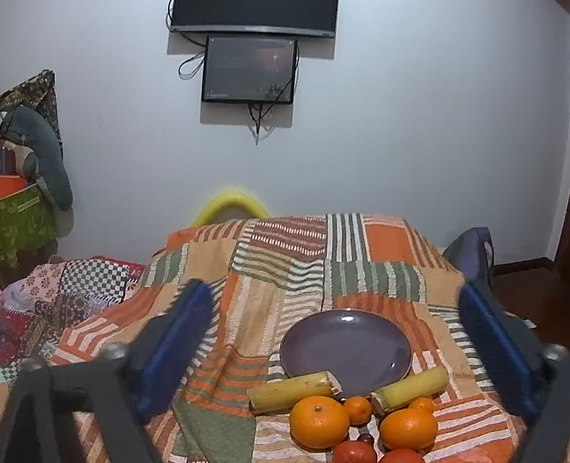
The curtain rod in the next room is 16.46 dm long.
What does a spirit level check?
Whether a surface is level
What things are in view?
There are two wall-mounted screens, patterned cloths, a round plate, orange and red fruits, two yellowish-green cylindrical pieces, a yellow arch and blurry gripper parts.
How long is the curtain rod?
16.46 dm
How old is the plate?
The photo can't show how old the plate is.
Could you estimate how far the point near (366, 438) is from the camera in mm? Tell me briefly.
306 millimeters from the camera.
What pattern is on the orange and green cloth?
Striped
